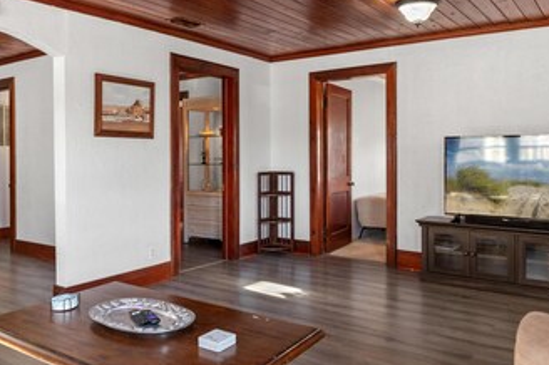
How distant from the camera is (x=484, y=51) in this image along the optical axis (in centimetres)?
511

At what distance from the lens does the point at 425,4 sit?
3.89 meters

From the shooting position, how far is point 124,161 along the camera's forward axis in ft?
15.5

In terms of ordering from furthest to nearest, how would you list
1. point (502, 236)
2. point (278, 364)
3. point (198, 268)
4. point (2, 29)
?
point (198, 268), point (502, 236), point (2, 29), point (278, 364)

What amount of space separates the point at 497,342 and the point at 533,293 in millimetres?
1272

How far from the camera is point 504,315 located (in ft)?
13.3

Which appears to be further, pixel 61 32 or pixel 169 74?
pixel 169 74

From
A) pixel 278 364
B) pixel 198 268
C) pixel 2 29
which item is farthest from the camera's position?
pixel 198 268

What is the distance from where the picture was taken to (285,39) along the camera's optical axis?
547 cm

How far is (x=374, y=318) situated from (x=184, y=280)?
1998mm

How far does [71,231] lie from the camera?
4271 millimetres

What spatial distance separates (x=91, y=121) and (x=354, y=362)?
287 centimetres

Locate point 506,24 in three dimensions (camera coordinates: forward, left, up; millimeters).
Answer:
(4877, -2210, 1520)

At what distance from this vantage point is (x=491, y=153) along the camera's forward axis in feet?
16.0

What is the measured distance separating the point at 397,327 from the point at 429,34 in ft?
10.0

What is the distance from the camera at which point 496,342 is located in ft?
11.5

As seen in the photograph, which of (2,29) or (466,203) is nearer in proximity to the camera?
(2,29)

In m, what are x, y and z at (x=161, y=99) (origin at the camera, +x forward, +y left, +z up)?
(5.03, 1.12, 0.83)

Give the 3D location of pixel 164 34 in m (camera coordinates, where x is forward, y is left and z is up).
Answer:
(5.00, 1.09, 1.47)

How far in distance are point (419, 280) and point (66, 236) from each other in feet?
10.7

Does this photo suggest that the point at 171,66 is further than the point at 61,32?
Yes

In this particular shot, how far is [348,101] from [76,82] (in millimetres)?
3927

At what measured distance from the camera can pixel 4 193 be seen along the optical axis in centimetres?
736
